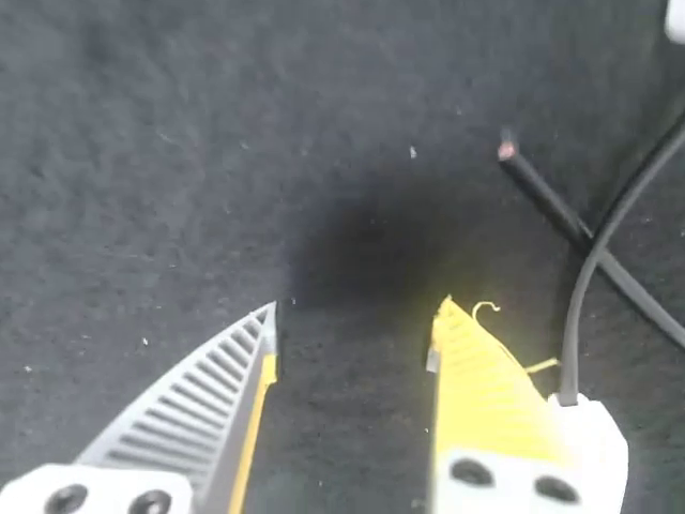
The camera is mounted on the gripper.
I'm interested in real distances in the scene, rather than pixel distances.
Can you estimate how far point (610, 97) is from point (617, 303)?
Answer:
approx 5.7 cm
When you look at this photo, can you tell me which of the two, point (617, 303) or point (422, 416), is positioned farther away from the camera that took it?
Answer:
Point (422, 416) sits farther back.
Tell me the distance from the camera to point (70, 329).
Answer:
Close to 13.6 cm.
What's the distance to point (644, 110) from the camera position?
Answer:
It's 10.7 cm away.
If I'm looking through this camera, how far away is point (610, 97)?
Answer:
10.6 cm from the camera.
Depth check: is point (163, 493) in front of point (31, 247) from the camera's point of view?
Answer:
yes
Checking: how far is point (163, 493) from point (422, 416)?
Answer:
They're about 10.2 cm apart.
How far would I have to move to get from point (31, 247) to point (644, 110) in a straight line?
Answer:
Around 14.8 cm.
